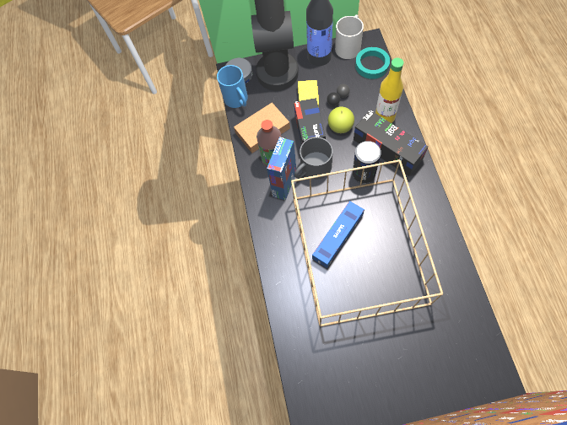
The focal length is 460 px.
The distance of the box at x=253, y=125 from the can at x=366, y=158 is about 0.36 metres.
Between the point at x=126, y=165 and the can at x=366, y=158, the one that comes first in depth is the can at x=366, y=158.
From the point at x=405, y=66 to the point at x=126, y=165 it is 1.57 metres.
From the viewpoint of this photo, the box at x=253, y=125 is 1.34 metres away.
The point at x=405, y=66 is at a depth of 2.49 metres.
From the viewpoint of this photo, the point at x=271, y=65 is 1.36 metres away.
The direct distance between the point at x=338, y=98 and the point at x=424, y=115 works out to 1.16 metres.
